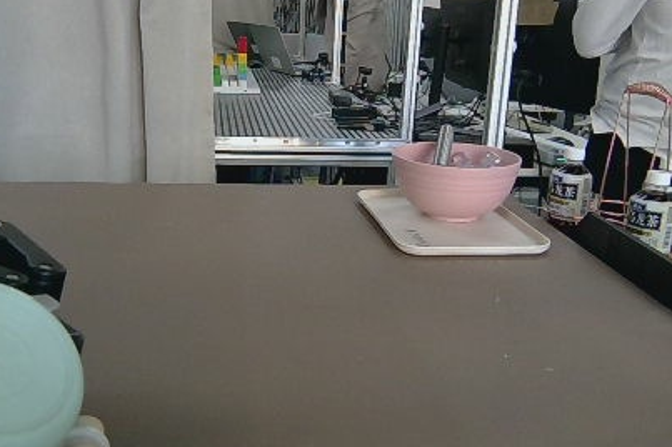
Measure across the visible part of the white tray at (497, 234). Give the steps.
Real size ≈ 25.9 cm
Opposite edges: (372, 215), (547, 246)
Size in the image = √((547 - 372)² + (246 - 215)²) = 178 px
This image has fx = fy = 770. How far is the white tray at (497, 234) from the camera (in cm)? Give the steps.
Distance from the camera = focal length × real size / size in the image = 770 × 25.9 / 178 = 112.0 cm
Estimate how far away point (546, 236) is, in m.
1.137
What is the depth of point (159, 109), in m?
1.901
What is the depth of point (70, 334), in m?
0.272
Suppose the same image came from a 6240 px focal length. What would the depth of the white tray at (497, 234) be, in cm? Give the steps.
Distance from the camera = focal length × real size / size in the image = 6240 × 25.9 / 178 = 908.0 cm
